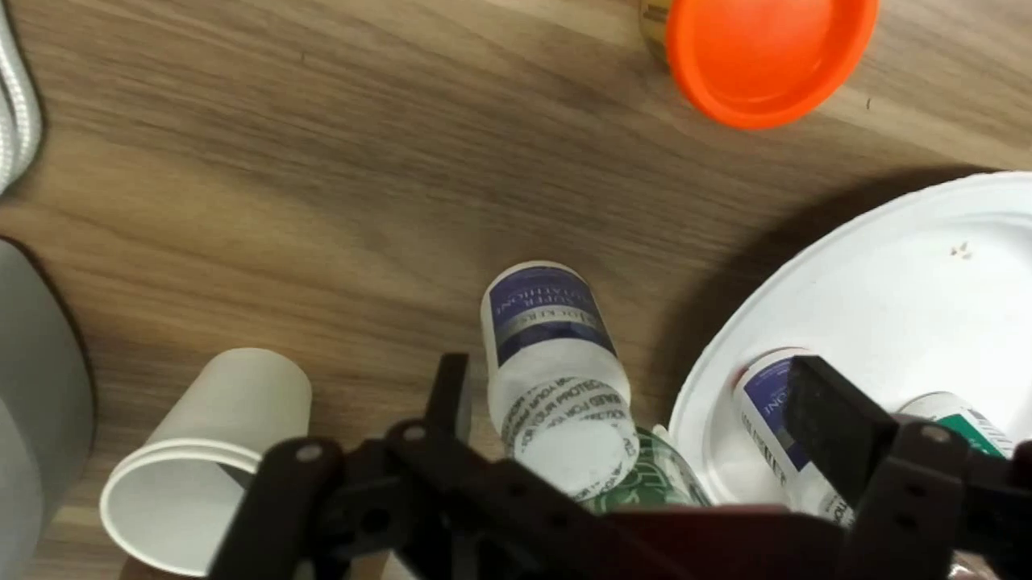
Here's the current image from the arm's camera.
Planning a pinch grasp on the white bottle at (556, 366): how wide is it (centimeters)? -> about 4.4 cm
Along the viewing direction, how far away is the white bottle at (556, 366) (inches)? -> about 6.9 in
